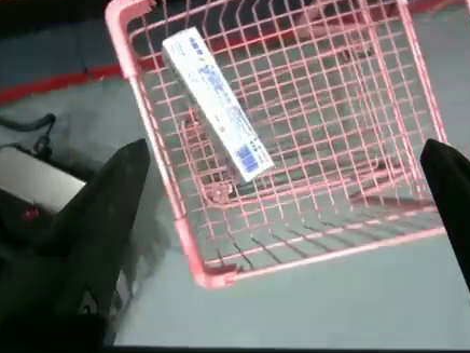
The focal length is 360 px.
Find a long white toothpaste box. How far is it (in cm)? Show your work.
Location: (187, 55)
Opposite edges: (202, 113), (233, 94)
Size in the image = √((233 − 202)² + (113 − 94)²) = 36 px
Physical size ≈ 4.4 cm
Distance = focal length × physical size / size in the image = 360 × 4.4 / 36 = 44.0 cm
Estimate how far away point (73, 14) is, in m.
0.96
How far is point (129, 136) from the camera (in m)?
1.08
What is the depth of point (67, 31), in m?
0.96
